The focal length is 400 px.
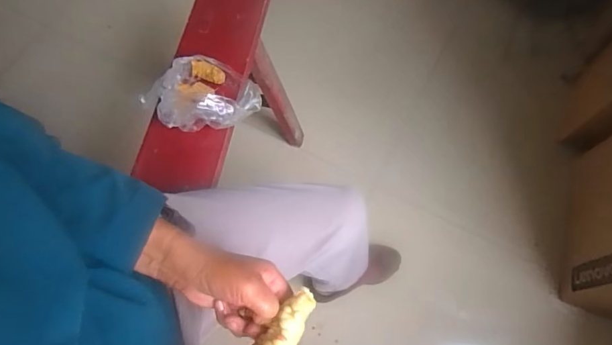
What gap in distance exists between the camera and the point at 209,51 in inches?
28.02

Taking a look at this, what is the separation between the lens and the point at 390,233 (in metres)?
1.046

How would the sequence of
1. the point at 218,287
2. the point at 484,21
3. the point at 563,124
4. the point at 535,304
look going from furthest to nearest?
1. the point at 484,21
2. the point at 563,124
3. the point at 535,304
4. the point at 218,287

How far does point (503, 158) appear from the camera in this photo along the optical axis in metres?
1.204

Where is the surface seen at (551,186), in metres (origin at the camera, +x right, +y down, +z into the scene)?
(0.659, 0.039, 1.107)

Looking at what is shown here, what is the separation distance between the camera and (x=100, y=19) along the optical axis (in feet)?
4.724

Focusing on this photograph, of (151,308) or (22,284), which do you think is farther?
(151,308)

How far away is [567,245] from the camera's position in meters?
1.013

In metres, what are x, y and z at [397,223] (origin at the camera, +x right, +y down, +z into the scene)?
(0.236, 0.134, 1.056)

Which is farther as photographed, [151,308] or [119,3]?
[119,3]

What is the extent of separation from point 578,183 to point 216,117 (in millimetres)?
964

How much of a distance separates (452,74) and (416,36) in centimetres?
19.1

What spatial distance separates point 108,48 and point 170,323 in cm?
127.3

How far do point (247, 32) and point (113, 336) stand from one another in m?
0.561

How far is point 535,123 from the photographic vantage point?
120.7 cm

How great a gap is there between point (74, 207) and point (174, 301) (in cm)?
15.0

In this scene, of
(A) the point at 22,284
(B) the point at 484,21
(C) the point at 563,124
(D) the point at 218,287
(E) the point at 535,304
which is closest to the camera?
(A) the point at 22,284

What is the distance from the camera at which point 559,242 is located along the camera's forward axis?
1.029m

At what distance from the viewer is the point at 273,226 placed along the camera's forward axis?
530 mm

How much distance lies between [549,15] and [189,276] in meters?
1.469

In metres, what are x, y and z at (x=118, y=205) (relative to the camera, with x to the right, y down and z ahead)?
(-0.181, 0.032, 0.380)

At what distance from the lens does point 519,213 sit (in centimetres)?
111.0

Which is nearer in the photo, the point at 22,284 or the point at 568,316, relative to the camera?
the point at 22,284
